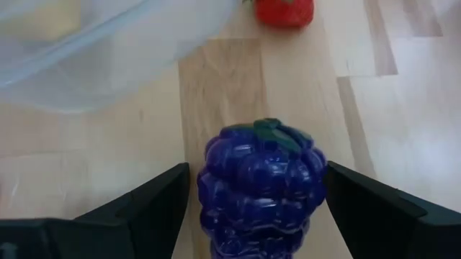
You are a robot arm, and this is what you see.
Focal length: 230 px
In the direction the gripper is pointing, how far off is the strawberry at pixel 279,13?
1.5in.
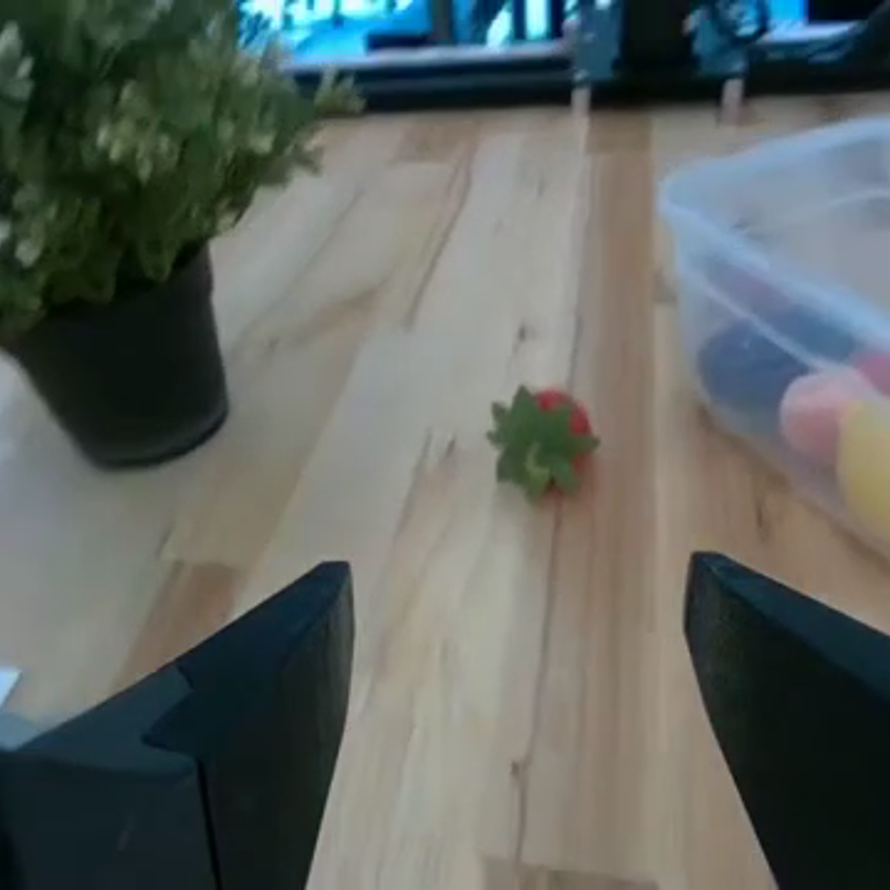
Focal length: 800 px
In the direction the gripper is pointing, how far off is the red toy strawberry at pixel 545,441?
6.3in.
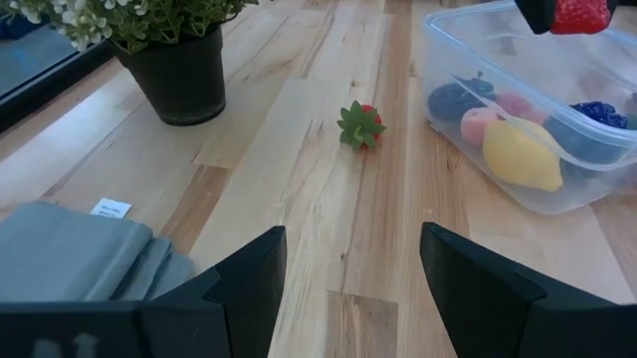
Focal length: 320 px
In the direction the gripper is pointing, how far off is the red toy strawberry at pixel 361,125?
6.4in.
